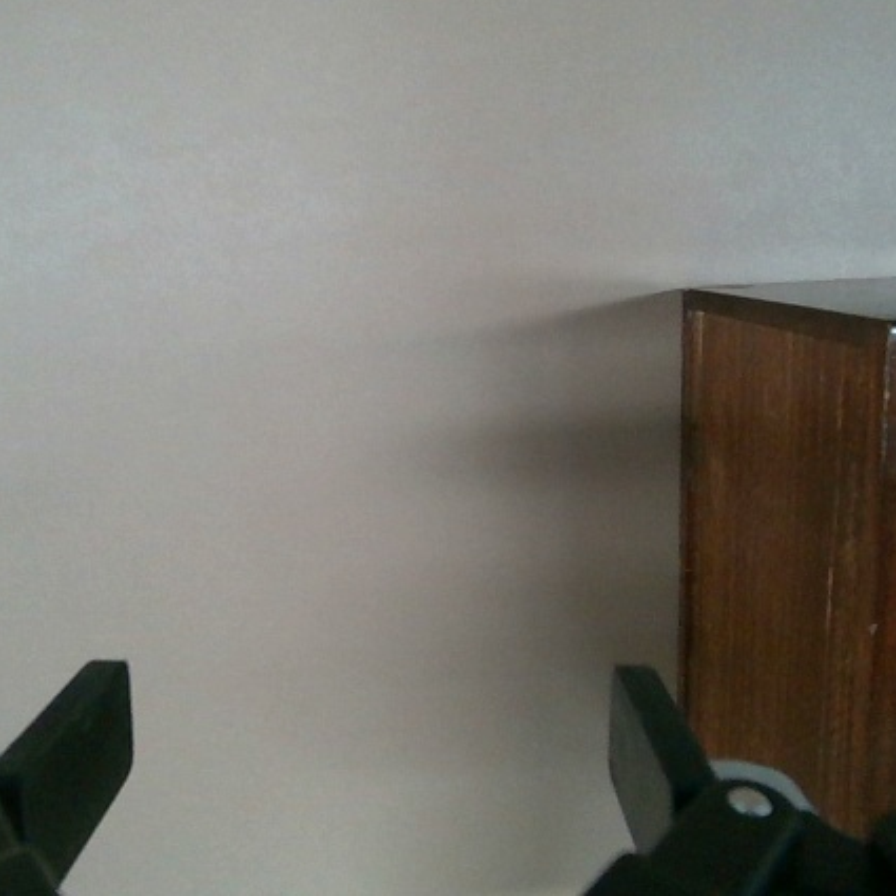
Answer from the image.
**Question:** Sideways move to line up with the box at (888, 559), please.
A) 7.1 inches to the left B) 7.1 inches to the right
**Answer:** B

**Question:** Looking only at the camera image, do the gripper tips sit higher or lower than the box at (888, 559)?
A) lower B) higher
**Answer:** A

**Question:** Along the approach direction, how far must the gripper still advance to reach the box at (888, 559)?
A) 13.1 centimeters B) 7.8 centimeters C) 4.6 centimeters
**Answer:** A

